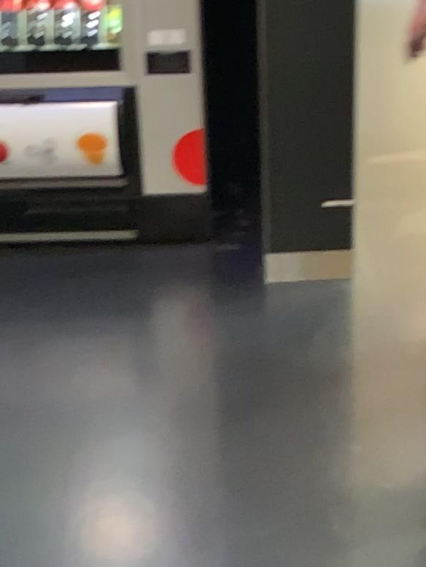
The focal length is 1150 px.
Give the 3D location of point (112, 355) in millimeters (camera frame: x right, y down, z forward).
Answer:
(-253, 180, 2912)

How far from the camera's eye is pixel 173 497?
2.40 metres

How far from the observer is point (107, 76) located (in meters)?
3.25

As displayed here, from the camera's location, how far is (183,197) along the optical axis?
3.47 metres

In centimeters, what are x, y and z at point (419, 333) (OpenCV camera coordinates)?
(52, 13, 293)

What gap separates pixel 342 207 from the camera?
3.24m

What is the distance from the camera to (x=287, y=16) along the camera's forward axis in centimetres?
285

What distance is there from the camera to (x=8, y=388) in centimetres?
280

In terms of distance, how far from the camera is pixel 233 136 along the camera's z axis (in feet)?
12.7

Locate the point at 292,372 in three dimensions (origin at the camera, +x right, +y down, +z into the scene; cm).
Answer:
(19, 21, 280)

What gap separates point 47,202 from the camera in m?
3.47

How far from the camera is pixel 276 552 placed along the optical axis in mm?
2246
